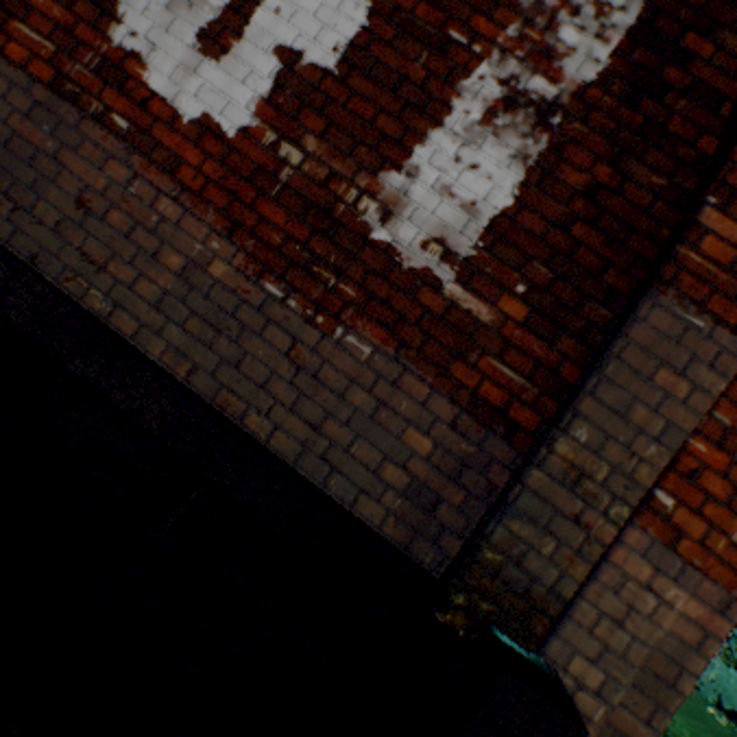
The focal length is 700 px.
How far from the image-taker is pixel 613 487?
2.98 m

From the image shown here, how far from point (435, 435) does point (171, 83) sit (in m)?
2.07

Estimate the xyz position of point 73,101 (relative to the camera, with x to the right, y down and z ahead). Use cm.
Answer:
(-144, -130, 319)

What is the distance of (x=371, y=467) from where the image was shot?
3.19 metres

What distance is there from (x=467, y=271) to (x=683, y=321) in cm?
90

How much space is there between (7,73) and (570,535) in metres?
3.35

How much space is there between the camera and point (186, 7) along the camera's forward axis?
3.17 metres

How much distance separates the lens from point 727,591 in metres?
3.22

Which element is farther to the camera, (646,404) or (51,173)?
(51,173)

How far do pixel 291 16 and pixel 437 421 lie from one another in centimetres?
203

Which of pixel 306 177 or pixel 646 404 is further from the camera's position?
pixel 306 177

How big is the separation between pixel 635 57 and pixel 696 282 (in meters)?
1.09

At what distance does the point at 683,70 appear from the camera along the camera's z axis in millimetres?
3115

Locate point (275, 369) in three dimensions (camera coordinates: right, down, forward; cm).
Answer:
(-43, -1, 320)

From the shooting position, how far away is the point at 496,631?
9.75 ft

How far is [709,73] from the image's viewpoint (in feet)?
10.2

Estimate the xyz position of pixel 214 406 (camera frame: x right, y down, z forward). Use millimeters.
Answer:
(-710, 163, 3209)

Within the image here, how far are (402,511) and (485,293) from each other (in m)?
1.04

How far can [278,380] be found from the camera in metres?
3.20

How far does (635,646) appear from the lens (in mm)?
3080
